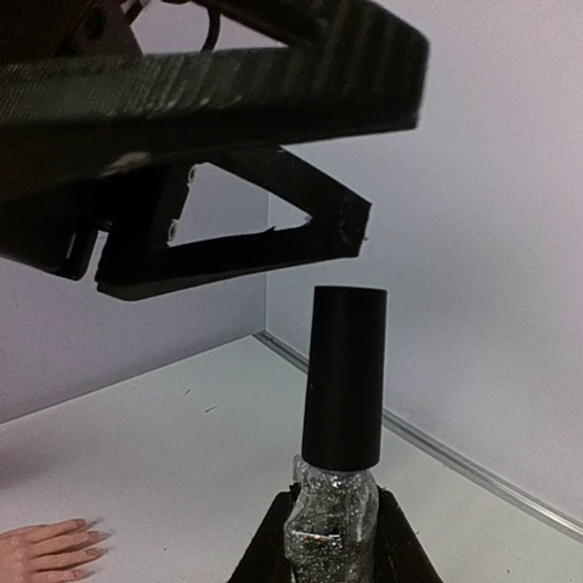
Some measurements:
The object referred to as the tall black cylindrical cap is roughly 3.6 cm long.
To fit around the tall black cylindrical cap, the fingers should spread 1.5 cm.
The bottle lies at roughly 6.9 cm from the camera.
